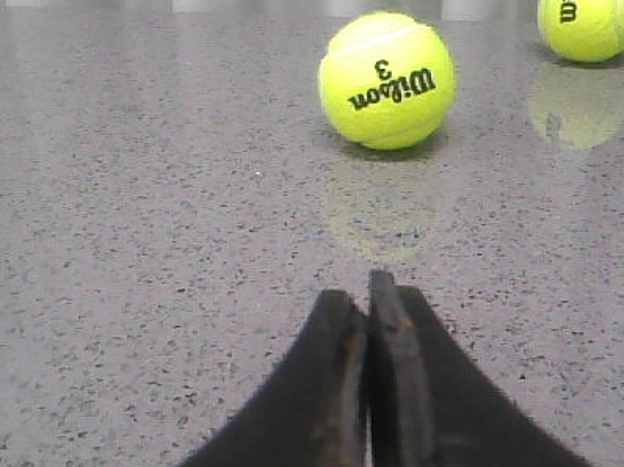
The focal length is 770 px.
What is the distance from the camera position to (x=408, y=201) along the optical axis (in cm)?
34.1

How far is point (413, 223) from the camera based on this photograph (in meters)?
0.323

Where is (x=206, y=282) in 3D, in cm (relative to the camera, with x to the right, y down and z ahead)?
(-3.9, 1.8, 28.8)

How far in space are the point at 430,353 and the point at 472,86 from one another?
1.334 feet

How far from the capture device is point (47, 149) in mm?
401

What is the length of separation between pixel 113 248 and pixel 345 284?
3.74 inches

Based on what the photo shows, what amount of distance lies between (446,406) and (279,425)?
1.8 cm

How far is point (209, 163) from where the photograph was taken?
38.2cm

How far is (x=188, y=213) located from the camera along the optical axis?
0.336m

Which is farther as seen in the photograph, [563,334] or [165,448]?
[563,334]

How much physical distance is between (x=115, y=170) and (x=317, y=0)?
335 mm

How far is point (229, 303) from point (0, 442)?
8.3 cm

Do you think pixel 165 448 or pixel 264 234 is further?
pixel 264 234

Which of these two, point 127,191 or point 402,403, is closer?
point 402,403

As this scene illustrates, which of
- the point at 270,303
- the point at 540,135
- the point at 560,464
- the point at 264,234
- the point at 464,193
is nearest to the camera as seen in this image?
the point at 560,464

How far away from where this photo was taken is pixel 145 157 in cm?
38.9

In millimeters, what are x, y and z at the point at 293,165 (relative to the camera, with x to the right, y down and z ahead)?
(-9, -34, 378)

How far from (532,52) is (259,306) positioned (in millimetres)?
361

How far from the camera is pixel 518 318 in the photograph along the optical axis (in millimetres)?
263

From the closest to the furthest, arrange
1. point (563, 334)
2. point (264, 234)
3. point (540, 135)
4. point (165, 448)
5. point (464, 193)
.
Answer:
1. point (165, 448)
2. point (563, 334)
3. point (264, 234)
4. point (464, 193)
5. point (540, 135)

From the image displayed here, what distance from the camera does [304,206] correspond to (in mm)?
339

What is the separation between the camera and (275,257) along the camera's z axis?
0.991ft

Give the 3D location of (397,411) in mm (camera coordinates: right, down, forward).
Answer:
(10, 21, 91)
